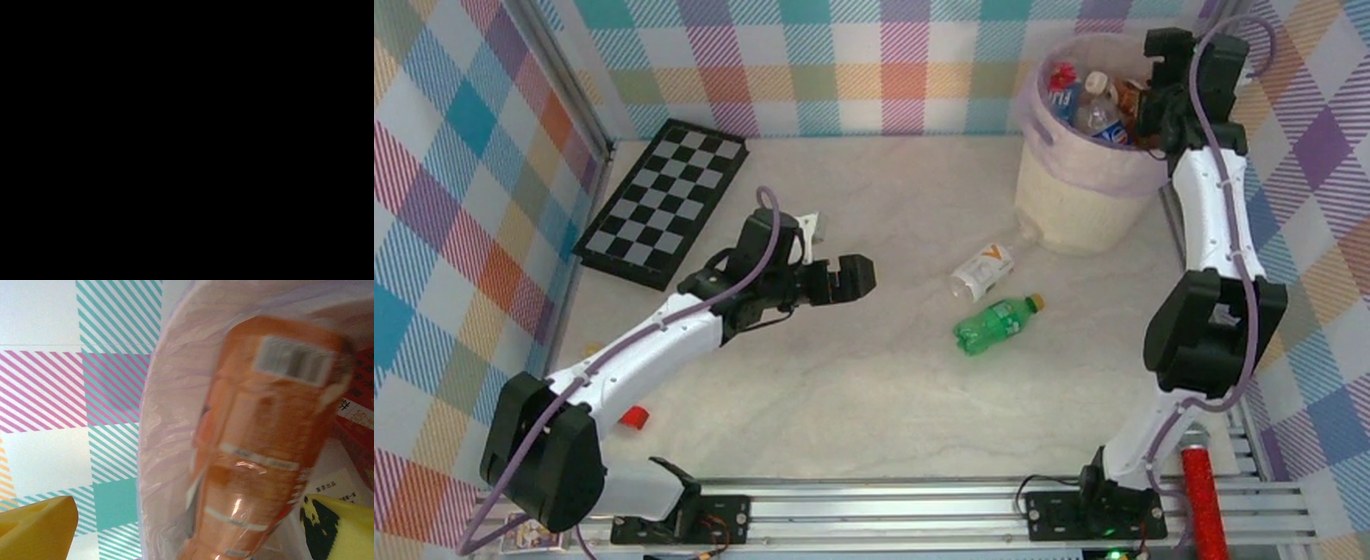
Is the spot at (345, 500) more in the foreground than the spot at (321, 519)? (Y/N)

N

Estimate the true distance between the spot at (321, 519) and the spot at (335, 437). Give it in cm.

8.1 centimetres

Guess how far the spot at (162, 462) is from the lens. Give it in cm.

21.2 centimetres

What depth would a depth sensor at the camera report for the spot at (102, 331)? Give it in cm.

24.5 centimetres

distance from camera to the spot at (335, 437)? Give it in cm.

14.1 centimetres

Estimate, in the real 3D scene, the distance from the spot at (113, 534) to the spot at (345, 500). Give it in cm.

33.5 centimetres

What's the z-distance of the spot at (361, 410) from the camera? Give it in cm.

13.2 centimetres

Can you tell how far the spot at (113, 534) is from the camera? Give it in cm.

35.9 centimetres

